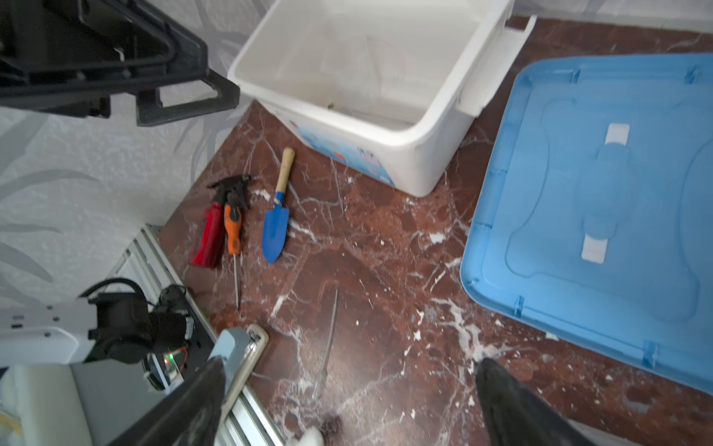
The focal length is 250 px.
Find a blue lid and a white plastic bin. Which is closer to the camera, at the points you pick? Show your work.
Blue lid: pixel (588, 257), depth: about 27.7 cm
White plastic bin: pixel (377, 76), depth: about 47.2 cm
Comparison: 27.7 < 47.2
Closer to the camera: blue lid
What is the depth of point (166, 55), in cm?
11.3
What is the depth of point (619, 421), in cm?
23.5
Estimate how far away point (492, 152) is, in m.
0.340
